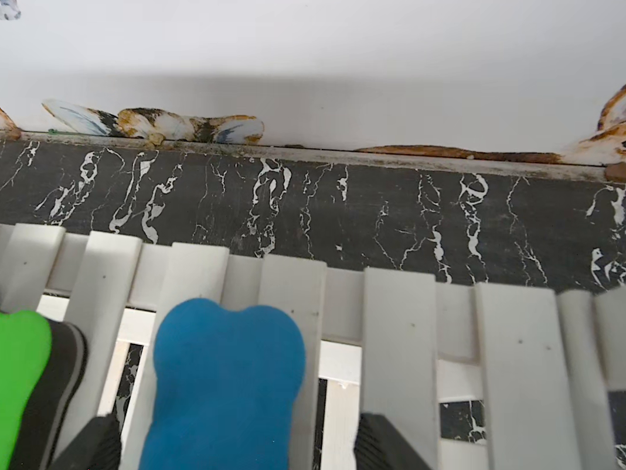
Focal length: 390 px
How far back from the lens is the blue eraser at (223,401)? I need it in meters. 0.098 m.
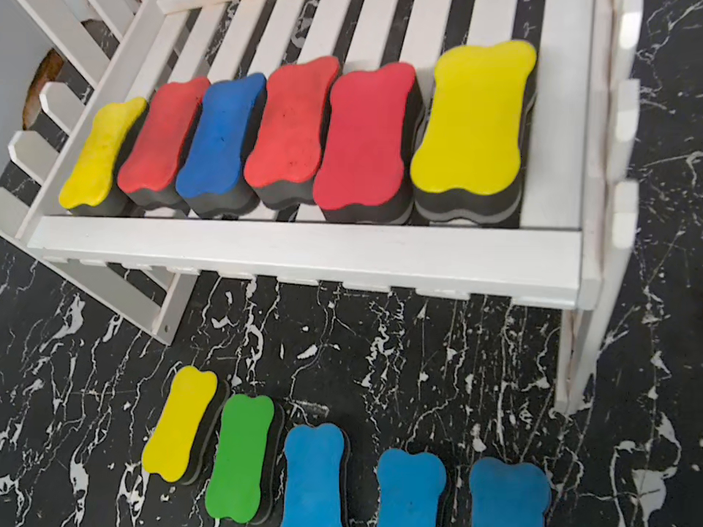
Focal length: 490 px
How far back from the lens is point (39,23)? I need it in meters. 0.274 m.
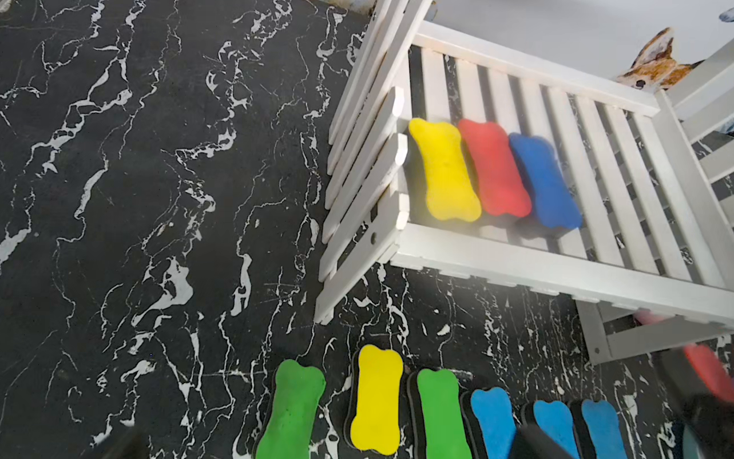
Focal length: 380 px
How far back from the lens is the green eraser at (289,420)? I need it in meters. 0.269 m.
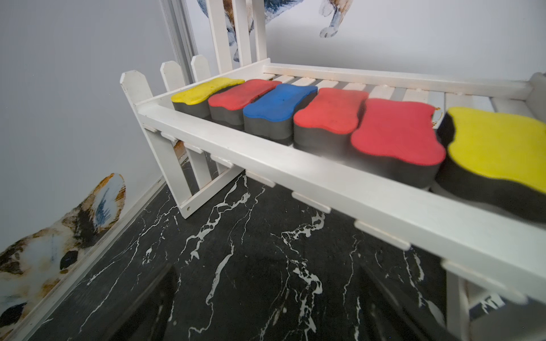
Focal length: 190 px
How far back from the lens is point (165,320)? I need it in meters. 0.088 m.
